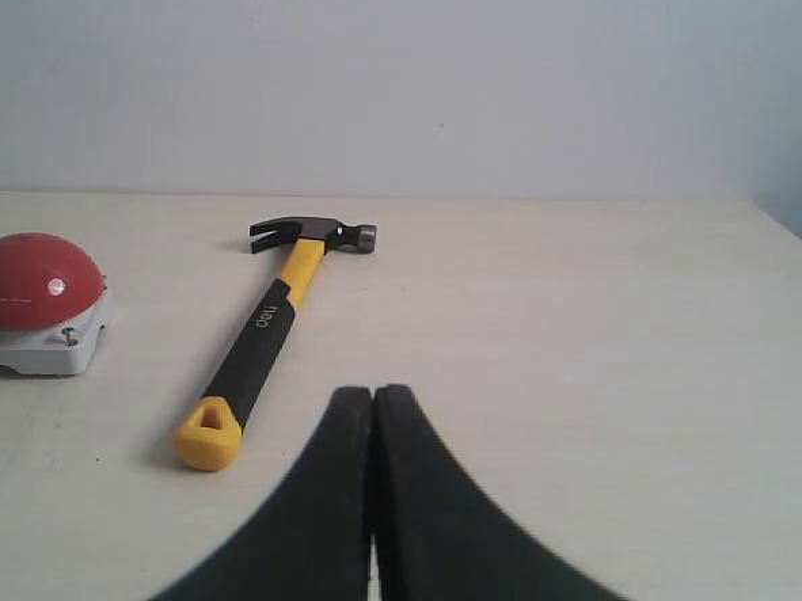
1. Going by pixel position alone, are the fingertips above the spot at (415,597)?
Yes.
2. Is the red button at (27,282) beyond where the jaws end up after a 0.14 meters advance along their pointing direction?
yes
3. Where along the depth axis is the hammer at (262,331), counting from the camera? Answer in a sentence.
From the viewpoint of this photo, the hammer at (262,331) is 0.425 meters away.
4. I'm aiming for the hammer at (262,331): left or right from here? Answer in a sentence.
Horizontally, the hammer at (262,331) is offset from the gripper to the left.
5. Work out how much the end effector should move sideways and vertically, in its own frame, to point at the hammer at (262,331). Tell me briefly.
Move 0.064 meters to the left and 0.124 meters down.
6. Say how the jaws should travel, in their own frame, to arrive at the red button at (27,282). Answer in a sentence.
Move the gripper 0.200 meters to the left, 0.086 meters down and 0.272 meters forward.
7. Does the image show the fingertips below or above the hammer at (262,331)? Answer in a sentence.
In the image, the fingertips are below the hammer at (262,331).
